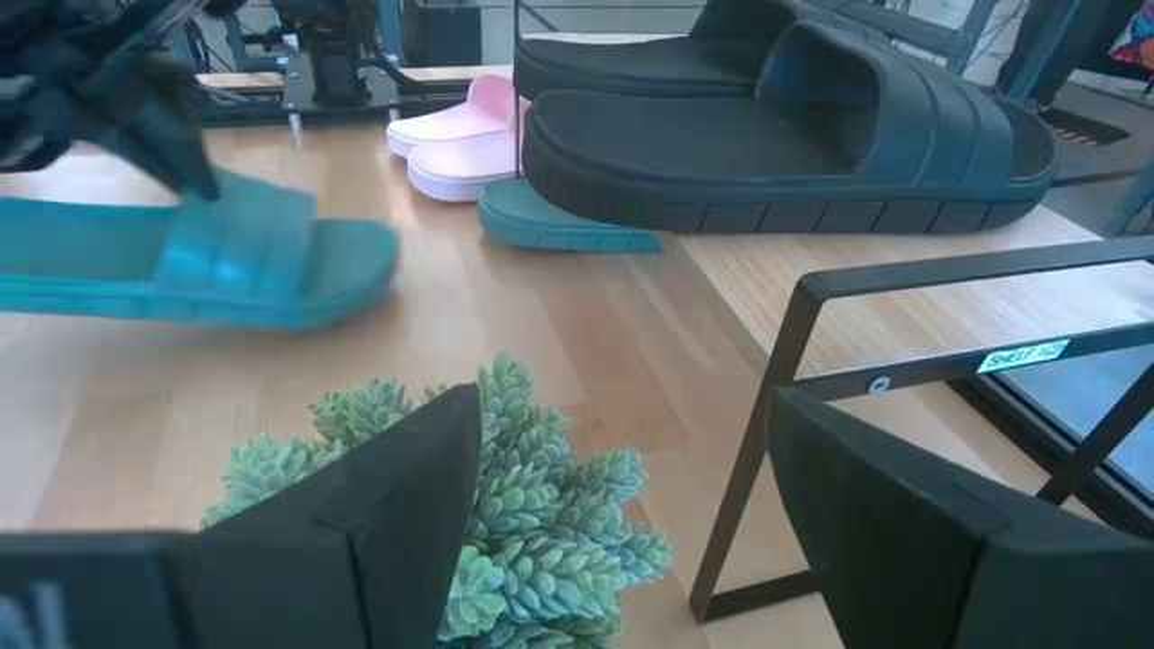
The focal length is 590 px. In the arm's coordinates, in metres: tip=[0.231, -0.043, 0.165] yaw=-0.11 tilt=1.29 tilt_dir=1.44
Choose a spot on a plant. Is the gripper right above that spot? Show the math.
Plant: pixel (554, 552)
Going straight down, the gripper lands at: (603, 594)
Error right in the image ≈ -0.013 m
Error up in the image ≈ 0.009 m
Image right, in the arm's axes = (cos(yaw), sin(yaw)) = (cos(-0.11), sin(-0.11)) = (0.994, -0.110)
Image up, in the arm's axes = (-sin(yaw), cos(yaw)) = (0.110, 0.994)
Move = error right × image right + error up × image up = -0.013 × (0.994, -0.110) + 0.009 × (0.110, 0.994) = (-0.012, 0.010) m
Target = tip + move = (0.231, -0.043) + (-0.012, 0.010) = (0.219, -0.033) m
Length of the move = √((-0.012)² + 0.010²) = 0.016 m
Lined up (within 0.02 m)? 0.016 < 0.02, so yes
